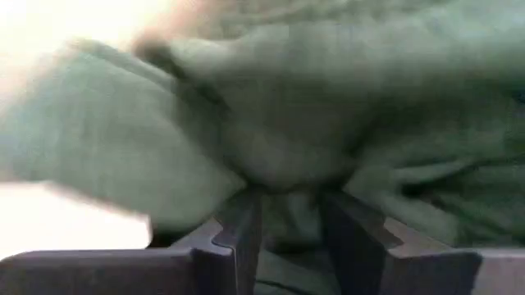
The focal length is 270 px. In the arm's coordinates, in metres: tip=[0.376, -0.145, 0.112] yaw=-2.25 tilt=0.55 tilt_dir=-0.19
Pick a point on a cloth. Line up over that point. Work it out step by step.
Cloth: at (287, 175)
Going straight down, the gripper lands at: (290, 193)
Offset right in the picture ≈ 0.001 m
Offset up in the picture ≈ 0.007 m
Picture right, in the arm's axes = (cos(yaw), sin(yaw)) = (cos(-2.25), sin(-2.25)) = (-0.628, -0.778)
Picture up, in the arm's axes = (-sin(yaw), cos(yaw)) = (0.778, -0.628)
Move = offset right × picture right + offset up × picture up = 0.001 × (-0.628, -0.778) + 0.007 × (0.778, -0.628) = (0.005, -0.005) m
Target = tip + move = (0.376, -0.145) + (0.005, -0.005) = (0.381, -0.150) m
Distance to move = √(0.005² + (-0.005)²) = 0.007 m
Lined up before the move (within 0.02 m)? 0.007 < 0.02, so yes
